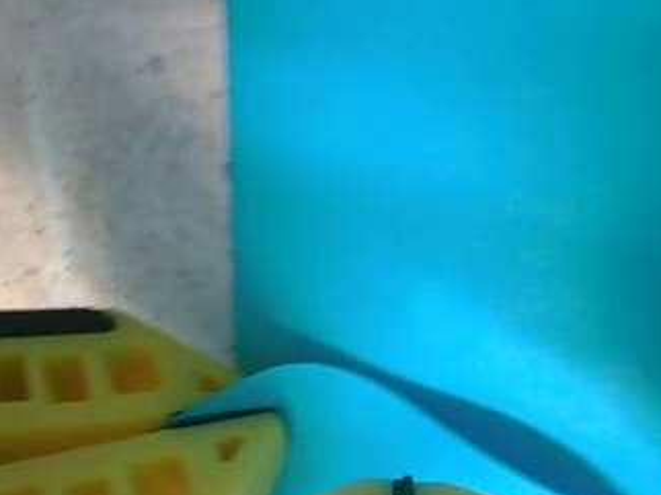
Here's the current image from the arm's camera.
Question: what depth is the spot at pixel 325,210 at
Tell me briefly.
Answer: The spot at pixel 325,210 sits 14.0 cm from the camera.

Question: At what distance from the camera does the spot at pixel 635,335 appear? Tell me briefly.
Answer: The depth of the spot at pixel 635,335 is 10.0 cm.

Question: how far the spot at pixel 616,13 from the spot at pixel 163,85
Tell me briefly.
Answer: Going straight from the spot at pixel 616,13 to the spot at pixel 163,85 covers 10.5 cm.

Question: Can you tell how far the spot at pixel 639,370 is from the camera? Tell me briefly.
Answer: Measured from the camera, the spot at pixel 639,370 is 10.0 cm away.

